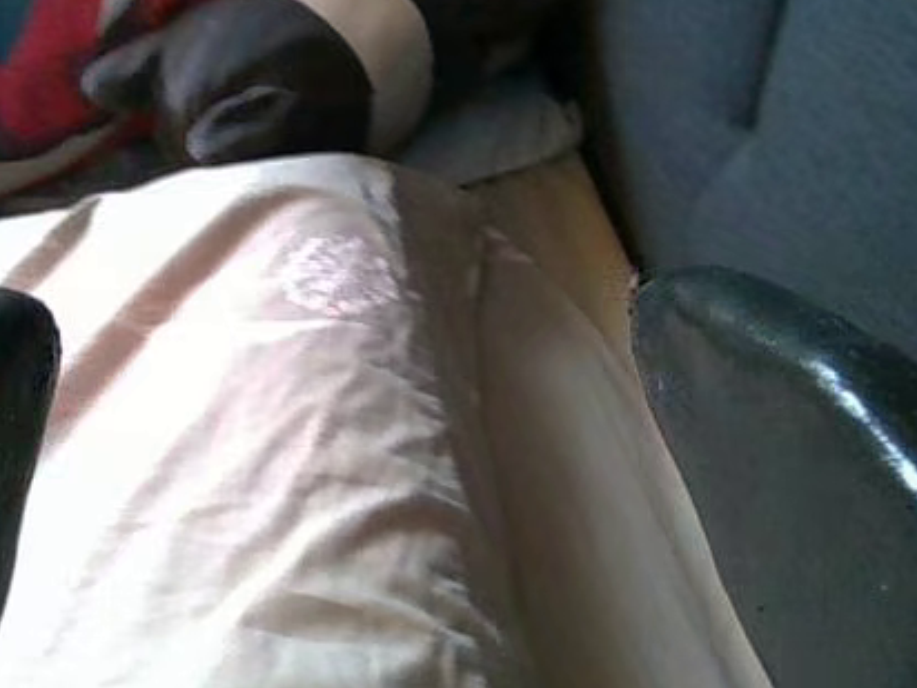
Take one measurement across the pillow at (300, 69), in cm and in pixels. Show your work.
True span ≈ 32.0 cm
Endpoints: (106, 108), (540, 21)
Span in pixels = √((540 - 106)² + (108 - 21)²) = 443 px
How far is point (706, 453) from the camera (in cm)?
9.1
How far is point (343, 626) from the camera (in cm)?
29.8
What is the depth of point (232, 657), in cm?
29.4
